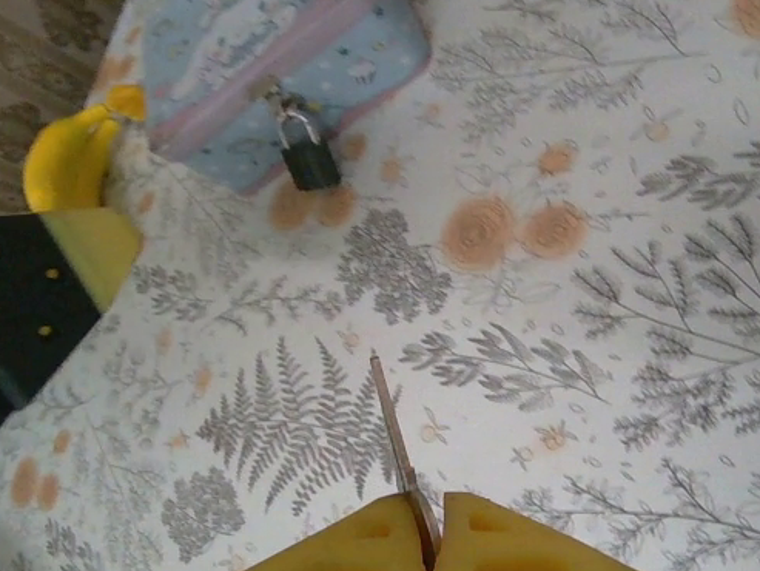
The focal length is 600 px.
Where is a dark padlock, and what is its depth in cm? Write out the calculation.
Position in the image: (310, 161)
Opposite edges: (285, 107), (322, 188)
Apparent size = √((322 - 285)² + (188 - 107)²) = 89 px
Physical size ≈ 5.2 cm
Distance from the camera = focal length × physical size / apparent size = 600 × 5.2 / 89 = 35.1 cm
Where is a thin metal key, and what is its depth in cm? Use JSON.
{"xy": [430, 533], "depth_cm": 7.8}
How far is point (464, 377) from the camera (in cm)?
29.5
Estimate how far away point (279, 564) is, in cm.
7.1
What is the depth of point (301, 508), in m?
0.327
